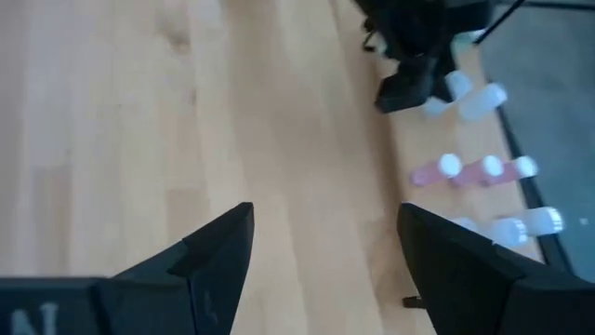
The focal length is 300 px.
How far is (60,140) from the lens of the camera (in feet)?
1.11

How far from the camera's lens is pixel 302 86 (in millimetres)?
454

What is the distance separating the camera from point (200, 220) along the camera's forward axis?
0.35 m

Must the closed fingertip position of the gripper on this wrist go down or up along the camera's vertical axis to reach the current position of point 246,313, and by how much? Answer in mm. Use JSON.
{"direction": "down", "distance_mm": 145}

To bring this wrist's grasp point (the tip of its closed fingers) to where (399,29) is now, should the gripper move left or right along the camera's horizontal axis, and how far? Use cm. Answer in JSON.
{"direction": "right", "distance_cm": 9.1}

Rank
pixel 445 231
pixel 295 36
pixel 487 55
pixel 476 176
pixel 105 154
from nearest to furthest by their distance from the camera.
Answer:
pixel 445 231 → pixel 105 154 → pixel 476 176 → pixel 295 36 → pixel 487 55

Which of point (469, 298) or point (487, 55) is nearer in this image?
point (469, 298)

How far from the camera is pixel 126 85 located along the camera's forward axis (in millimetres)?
380

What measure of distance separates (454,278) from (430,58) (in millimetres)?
283

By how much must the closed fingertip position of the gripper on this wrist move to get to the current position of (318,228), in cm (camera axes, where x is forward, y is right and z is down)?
(28.1, 1.5, 6.2)

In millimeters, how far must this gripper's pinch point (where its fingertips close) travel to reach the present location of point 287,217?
279

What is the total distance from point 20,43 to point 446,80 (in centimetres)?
51.5

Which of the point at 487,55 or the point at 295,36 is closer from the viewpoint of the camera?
the point at 295,36

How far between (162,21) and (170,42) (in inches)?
1.40

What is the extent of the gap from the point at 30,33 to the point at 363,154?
1.492ft

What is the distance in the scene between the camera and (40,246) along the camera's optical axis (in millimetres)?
303

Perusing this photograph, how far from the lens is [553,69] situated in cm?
213.6

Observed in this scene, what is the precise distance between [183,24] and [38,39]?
173mm

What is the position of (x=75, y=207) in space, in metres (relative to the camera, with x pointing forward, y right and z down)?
(0.322, -0.240, 0.044)

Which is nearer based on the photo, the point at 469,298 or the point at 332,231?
the point at 469,298

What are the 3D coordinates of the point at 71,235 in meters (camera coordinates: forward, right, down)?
(0.313, -0.238, 0.073)

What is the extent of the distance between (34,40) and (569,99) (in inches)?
109.76

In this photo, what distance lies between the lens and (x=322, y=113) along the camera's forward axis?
0.45m

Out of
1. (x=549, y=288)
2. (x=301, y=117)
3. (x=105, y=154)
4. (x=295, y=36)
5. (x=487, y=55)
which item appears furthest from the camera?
(x=487, y=55)

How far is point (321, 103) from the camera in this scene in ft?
1.49

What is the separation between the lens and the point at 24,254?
0.30 metres

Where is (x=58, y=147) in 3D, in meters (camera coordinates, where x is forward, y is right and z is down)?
(0.336, -0.270, -0.021)
